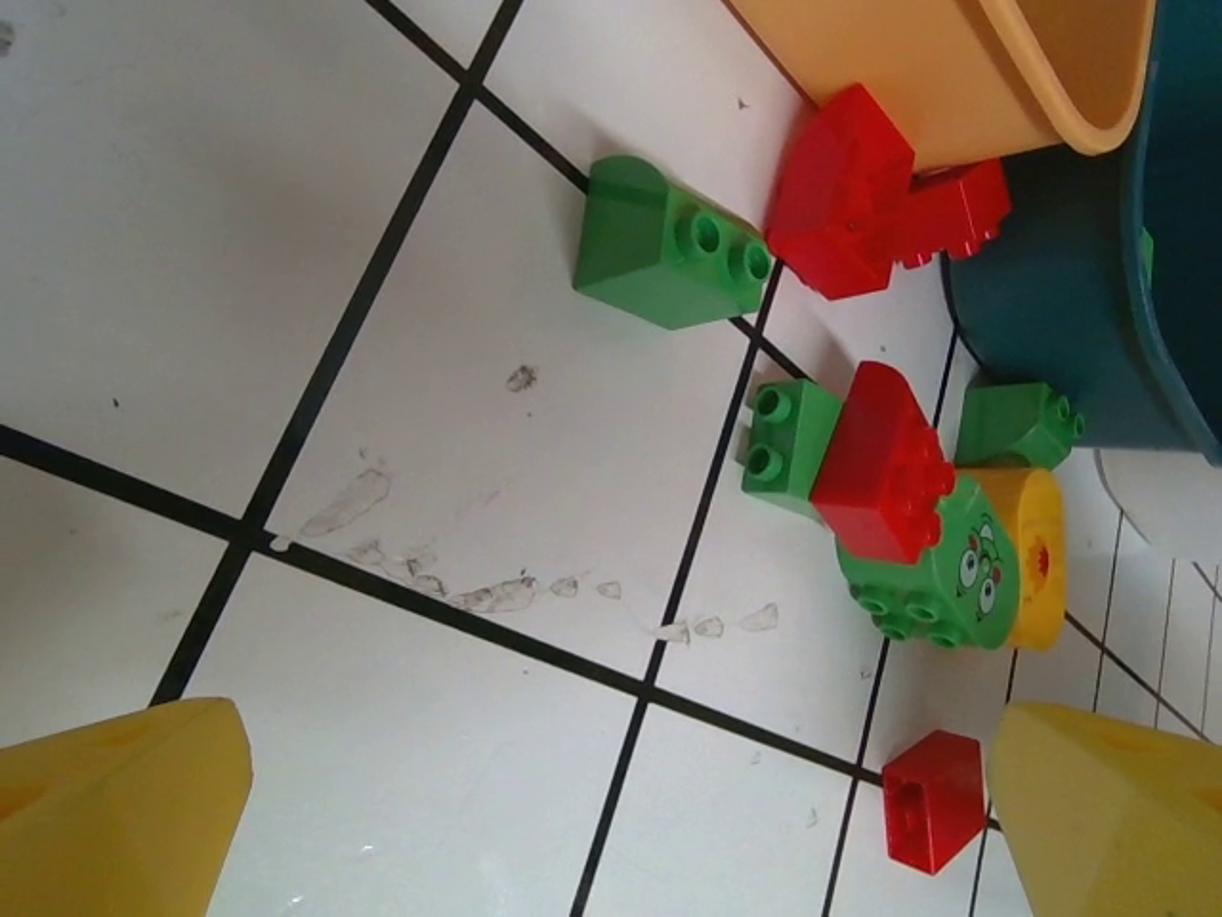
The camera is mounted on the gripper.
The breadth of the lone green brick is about 4.4 cm.
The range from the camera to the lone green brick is 15.0 cm.
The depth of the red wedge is 19.3 cm.
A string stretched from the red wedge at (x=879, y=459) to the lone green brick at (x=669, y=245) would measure 8.3 cm.
